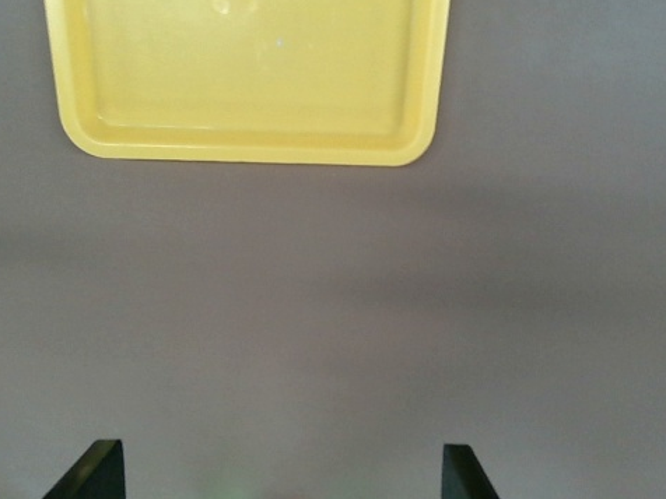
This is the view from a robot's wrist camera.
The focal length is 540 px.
Operator: Compute the depth of the spot at pixel (x=491, y=53) in camera coordinates. Measure in inches.
Robot: 19.8 inches
Operator: How far is the spot at pixel (x=463, y=192) away from the spot at pixel (x=581, y=249)? Measure in inches.
Robot: 5.9 inches
Operator: Where in the image can you see a yellow tray?
Robot: (x=252, y=32)
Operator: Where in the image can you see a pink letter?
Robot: I can't spot any pink letter.
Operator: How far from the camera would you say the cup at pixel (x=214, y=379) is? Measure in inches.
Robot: The camera can't see the cup from here.
